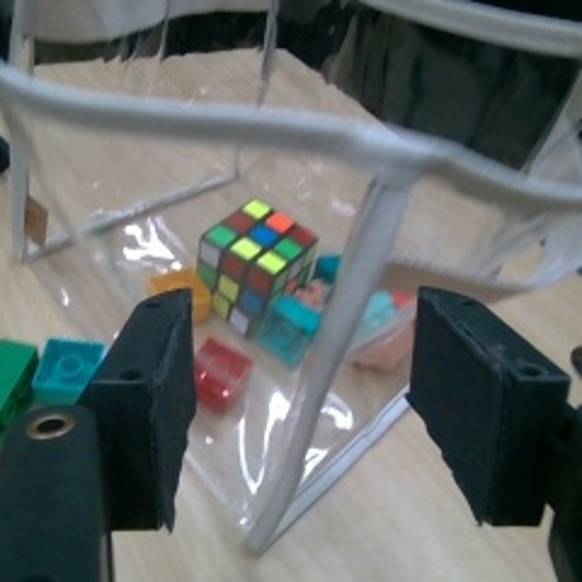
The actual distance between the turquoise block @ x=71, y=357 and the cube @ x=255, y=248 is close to 12.2 cm.
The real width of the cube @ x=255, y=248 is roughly 7.4 cm.
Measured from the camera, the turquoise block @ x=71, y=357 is 28.7 cm away.
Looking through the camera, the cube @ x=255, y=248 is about 31.9 cm away.
